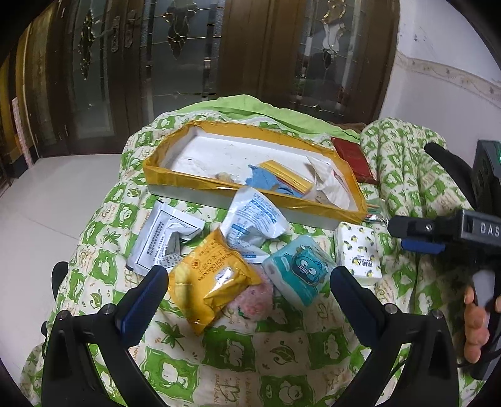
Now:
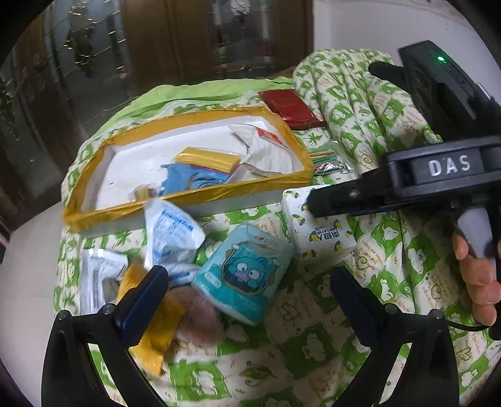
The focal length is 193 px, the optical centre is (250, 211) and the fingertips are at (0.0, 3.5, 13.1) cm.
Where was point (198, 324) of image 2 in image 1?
[257, 297]
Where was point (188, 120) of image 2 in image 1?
[273, 137]
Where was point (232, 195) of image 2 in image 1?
[306, 211]
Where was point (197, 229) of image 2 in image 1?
[279, 223]
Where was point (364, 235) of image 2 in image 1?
[387, 274]
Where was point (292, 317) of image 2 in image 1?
[323, 316]
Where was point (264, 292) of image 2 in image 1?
[316, 286]
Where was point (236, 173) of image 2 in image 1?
[309, 196]
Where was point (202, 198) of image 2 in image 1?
[284, 203]
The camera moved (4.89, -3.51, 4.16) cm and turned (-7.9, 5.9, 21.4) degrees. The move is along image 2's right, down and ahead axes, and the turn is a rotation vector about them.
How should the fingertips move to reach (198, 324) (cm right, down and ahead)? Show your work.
Match in image 1: (257, 297)
Lens distortion: too large to triangulate
Estimated depth: about 11.6 cm
Right of the camera: about -3.6 cm
Down from the camera: about 8.0 cm
From the fingertips = (right, down, depth) - fingertips = (-3.6, 8.0, 11.6) - (0.0, 3.5, 13.1) = (-3.6, 4.5, -1.5) cm
Between the fingers? no
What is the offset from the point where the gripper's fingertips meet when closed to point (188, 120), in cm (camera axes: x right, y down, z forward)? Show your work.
Match in image 1: (273, 137)
Lens distortion: too large to triangulate
Estimated depth: about 28.6 cm
Right of the camera: about -10.4 cm
Down from the camera: about -15.2 cm
From the fingertips = (right, down, depth) - fingertips = (-10.4, -15.2, 28.6) - (0.0, 3.5, 13.1) = (-10.4, -18.7, 15.5) cm
Between the fingers? no
